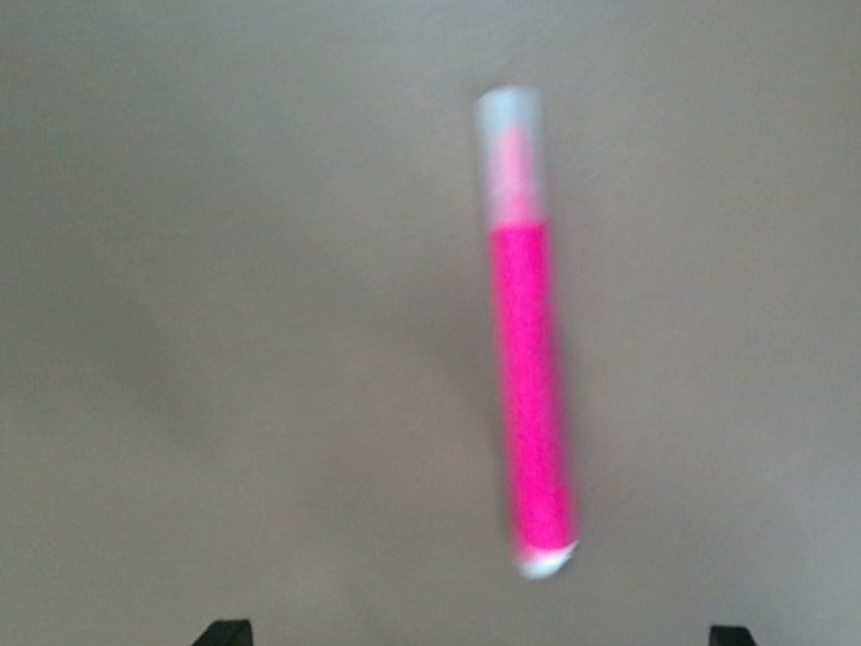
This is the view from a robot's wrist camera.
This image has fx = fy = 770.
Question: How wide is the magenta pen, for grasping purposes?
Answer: approximately 16 millimetres

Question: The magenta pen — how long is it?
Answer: approximately 134 millimetres

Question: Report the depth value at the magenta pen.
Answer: approximately 210 millimetres

